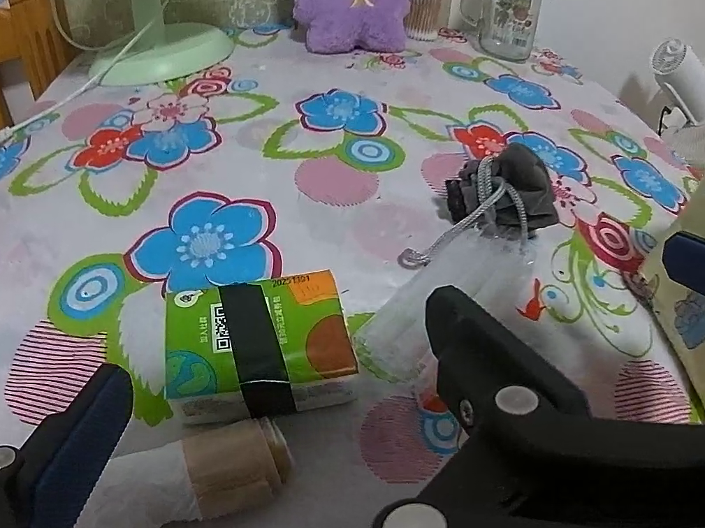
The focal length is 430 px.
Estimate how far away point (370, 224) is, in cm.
24.4
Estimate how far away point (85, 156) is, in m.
0.306
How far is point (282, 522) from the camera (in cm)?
13.2
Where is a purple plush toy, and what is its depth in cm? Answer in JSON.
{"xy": [353, 1], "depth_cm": 41.7}
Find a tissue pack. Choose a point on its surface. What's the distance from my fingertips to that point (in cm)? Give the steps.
Where the fingertips would meet: at (297, 361), depth: about 13.1 cm
Tissue pack: at (263, 348), depth: about 15.8 cm
Ahead = object depth - fingertip depth = 15.8 - 13.1 = 2.7 cm
Right of the fingertips: about -1.2 cm
Down from the fingertips: about 0.2 cm
Straight-line distance = sqrt(ahead^2 + right^2 + down^2) = sqrt(2.7^2 + (-1.2)^2 + 0.2^2) = 3.0 cm
